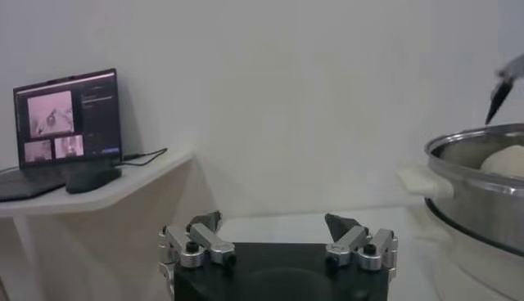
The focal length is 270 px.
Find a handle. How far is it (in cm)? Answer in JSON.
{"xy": [424, 184], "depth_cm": 31.8}
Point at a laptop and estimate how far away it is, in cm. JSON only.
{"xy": [66, 108], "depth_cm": 74.6}
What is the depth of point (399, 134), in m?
0.642
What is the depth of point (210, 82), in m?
0.703
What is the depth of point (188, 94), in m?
0.720
